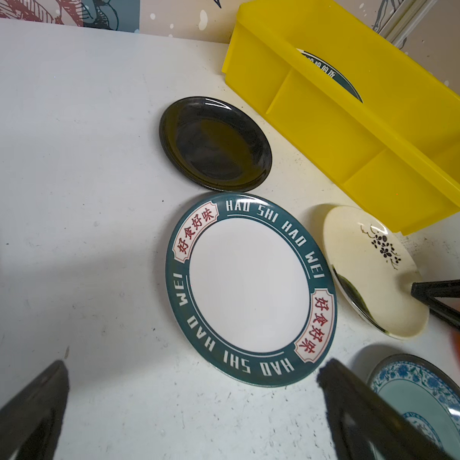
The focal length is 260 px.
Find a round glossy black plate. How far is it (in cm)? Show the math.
Location: (214, 141)
Edge pixels: (165, 111), (265, 178)
Apparent size = √((265 - 165)² + (178 - 111)²) = 120 px
Real size ≈ 14.7 cm
Distance = focal length · real size / apparent size = 260 · 14.7 / 120 = 31.9 cm
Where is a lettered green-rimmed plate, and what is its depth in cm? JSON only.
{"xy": [250, 285], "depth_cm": 26.7}
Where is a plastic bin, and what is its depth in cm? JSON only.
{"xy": [403, 146], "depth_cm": 29.0}
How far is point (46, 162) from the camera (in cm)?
26.7
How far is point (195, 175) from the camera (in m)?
0.292
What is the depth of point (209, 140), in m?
0.342
